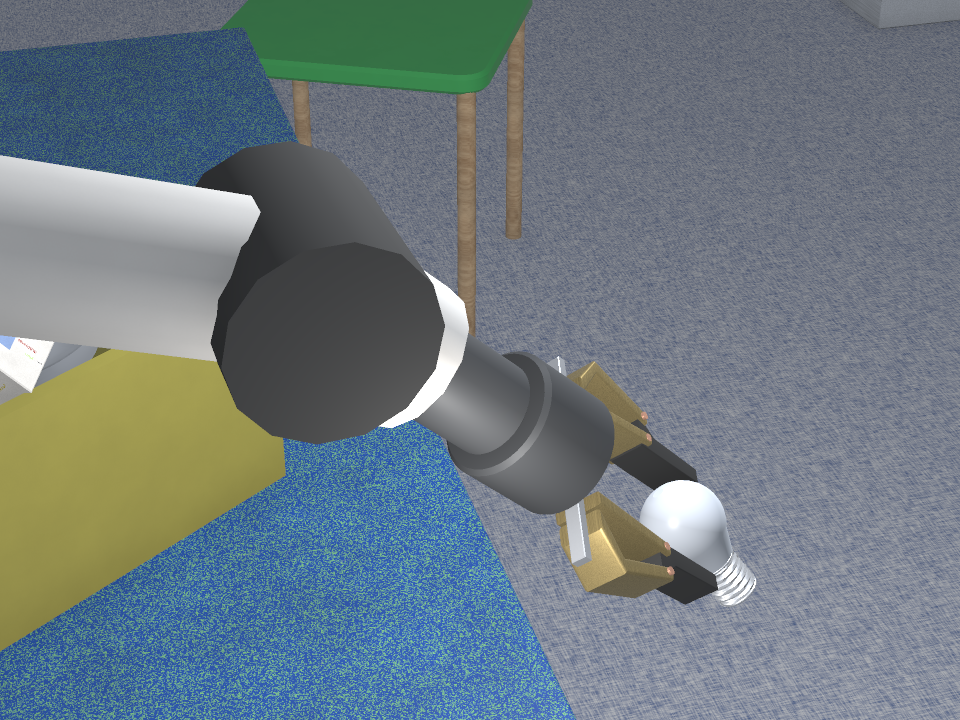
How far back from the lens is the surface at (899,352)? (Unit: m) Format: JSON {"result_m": 2.7}
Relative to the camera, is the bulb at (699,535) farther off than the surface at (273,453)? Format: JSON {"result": false}
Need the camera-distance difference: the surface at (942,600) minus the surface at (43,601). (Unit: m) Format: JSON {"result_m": 1.0}
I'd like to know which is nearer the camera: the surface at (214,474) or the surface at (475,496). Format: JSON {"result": "surface at (214,474)"}
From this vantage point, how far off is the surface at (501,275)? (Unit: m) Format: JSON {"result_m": 2.9}
